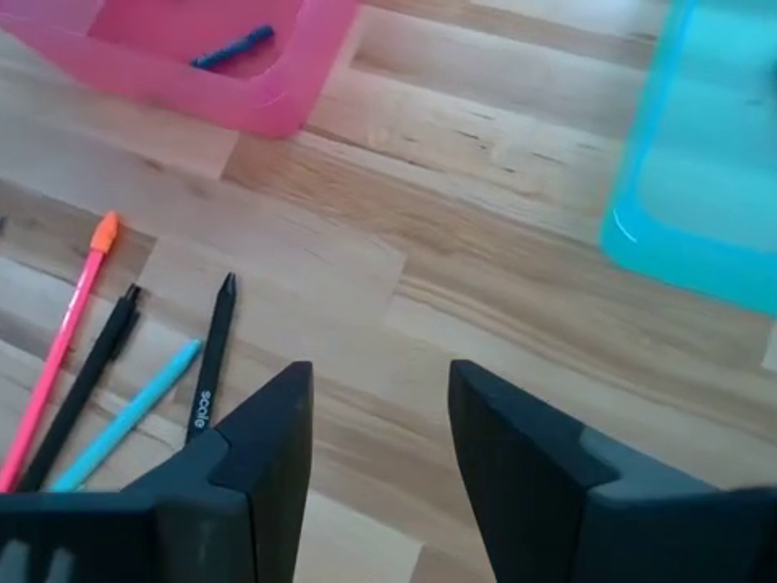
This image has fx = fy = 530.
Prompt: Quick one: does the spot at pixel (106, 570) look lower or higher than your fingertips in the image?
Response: Lower

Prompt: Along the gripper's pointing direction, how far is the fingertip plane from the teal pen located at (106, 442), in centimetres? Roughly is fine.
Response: 13 cm

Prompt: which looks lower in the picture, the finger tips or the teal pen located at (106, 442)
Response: The teal pen located at (106, 442)

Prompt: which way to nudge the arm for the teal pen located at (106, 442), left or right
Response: Left

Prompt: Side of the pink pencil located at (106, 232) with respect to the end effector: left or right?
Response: Left

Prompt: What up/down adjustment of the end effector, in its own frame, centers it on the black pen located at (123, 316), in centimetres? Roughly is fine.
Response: 6 cm down

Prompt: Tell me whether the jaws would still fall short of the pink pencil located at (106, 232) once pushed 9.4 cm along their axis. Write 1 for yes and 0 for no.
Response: 1

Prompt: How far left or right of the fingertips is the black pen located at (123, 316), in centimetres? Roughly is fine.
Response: 13 cm to the left

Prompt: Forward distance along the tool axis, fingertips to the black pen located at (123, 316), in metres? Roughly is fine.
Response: 0.17 m

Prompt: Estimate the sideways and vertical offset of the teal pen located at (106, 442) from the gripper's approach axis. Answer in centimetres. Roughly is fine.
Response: 13 cm to the left, then 11 cm down

